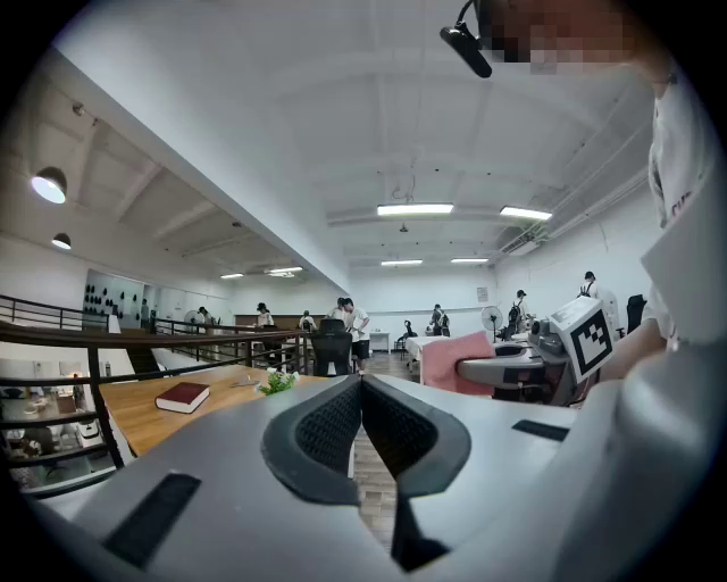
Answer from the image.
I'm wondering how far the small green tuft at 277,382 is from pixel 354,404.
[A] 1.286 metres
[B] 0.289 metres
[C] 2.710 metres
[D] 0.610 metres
[D] 0.610 metres
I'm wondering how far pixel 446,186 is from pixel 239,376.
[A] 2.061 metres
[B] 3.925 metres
[B] 3.925 metres
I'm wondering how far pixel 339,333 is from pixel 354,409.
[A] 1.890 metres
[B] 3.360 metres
[A] 1.890 metres
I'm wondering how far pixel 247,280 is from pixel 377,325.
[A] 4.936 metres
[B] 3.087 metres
[A] 4.936 metres
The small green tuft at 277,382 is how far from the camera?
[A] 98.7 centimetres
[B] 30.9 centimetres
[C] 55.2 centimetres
[C] 55.2 centimetres
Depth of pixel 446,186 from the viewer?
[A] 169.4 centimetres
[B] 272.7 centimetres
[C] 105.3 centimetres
[B] 272.7 centimetres
